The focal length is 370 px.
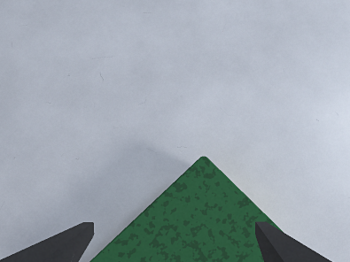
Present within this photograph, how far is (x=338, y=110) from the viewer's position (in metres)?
0.287

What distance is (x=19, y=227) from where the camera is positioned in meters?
0.263

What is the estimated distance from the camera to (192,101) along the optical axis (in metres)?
0.293

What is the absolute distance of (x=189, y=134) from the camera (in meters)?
0.284

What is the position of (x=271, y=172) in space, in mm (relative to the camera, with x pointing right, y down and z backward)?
(70, 30, -271)

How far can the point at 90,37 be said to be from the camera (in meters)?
0.317

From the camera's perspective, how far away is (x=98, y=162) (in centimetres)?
27.8

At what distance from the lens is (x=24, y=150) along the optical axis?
283 mm

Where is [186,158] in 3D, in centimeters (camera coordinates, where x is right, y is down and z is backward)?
(0.9, 2.0, -27.7)

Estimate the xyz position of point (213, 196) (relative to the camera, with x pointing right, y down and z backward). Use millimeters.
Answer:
(24, 40, -230)

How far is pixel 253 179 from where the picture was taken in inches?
10.63

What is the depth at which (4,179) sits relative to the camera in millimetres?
275
